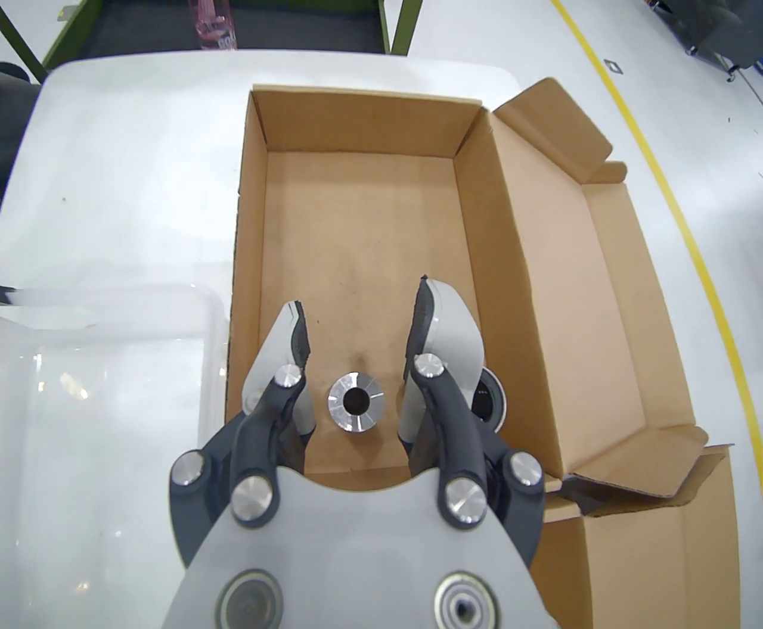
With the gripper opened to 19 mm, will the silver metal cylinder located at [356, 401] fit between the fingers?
no
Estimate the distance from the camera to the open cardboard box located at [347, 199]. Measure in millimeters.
roughly 286 mm
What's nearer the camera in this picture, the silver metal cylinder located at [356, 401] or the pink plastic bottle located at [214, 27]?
the silver metal cylinder
